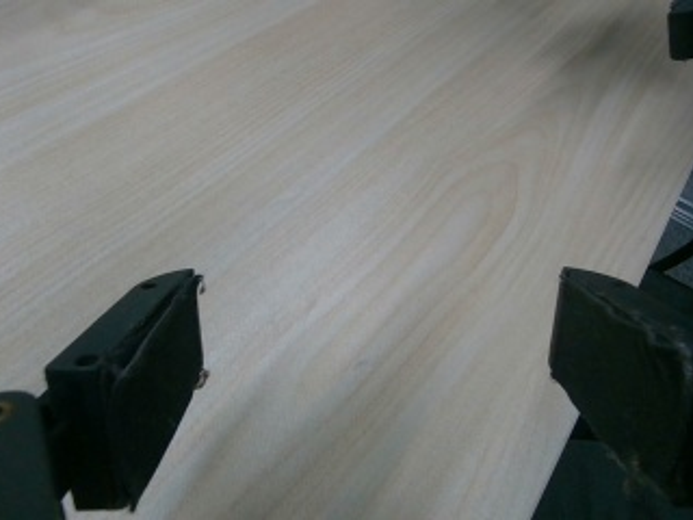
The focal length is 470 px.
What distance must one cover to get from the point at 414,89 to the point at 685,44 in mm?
100

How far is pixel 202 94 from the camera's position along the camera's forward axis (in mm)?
189

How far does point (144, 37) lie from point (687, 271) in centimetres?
117.4

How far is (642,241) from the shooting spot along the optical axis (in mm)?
181

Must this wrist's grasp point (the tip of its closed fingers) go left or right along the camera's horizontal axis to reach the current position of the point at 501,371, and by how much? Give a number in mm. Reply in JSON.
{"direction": "right", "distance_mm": 38}

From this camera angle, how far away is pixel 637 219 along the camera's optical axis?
7.35 inches

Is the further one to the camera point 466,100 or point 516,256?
point 466,100

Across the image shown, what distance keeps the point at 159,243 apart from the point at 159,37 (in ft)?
0.36

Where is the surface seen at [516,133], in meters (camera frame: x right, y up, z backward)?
(0.074, 0.055, -0.205)

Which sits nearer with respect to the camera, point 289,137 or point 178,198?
point 178,198

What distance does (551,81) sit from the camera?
0.23 m

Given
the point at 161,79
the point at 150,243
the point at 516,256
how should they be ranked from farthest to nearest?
1. the point at 161,79
2. the point at 516,256
3. the point at 150,243

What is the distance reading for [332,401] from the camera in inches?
5.06

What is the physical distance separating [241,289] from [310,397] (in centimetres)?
3.9

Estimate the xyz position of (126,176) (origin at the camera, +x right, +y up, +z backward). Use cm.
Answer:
(-7.6, 2.9, -16.0)

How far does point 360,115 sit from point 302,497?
5.67 inches

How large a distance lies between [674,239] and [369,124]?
1.12 meters

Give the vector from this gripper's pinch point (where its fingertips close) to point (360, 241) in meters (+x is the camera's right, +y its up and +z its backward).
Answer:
(-0.003, 0.014, -0.046)

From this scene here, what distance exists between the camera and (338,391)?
13.0 centimetres

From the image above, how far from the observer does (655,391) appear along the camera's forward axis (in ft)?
0.22

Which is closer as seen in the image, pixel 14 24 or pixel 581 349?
pixel 581 349

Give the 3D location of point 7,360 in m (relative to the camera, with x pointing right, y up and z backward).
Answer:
(-0.089, -0.026, -0.121)

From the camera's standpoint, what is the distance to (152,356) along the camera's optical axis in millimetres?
73

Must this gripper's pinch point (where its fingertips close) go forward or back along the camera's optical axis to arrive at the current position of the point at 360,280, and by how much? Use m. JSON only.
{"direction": "forward", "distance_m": 0.038}

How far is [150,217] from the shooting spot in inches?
6.00

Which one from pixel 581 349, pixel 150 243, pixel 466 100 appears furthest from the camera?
pixel 466 100

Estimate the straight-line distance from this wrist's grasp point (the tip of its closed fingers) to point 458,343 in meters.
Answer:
0.04
